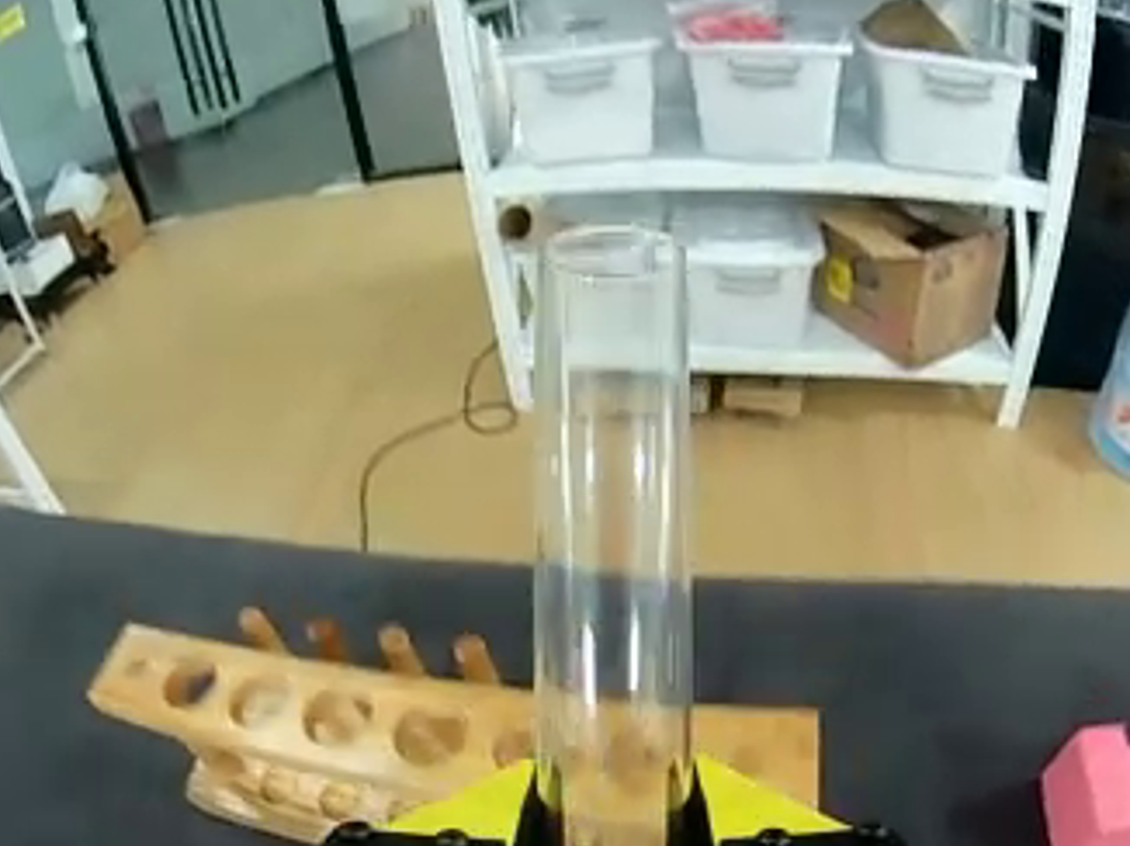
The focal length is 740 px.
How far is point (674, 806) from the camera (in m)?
0.096
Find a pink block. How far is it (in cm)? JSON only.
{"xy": [1121, 799], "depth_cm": 19.7}
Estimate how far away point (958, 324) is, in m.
1.420
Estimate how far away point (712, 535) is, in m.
1.403
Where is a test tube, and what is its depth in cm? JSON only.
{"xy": [611, 601], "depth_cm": 10.1}
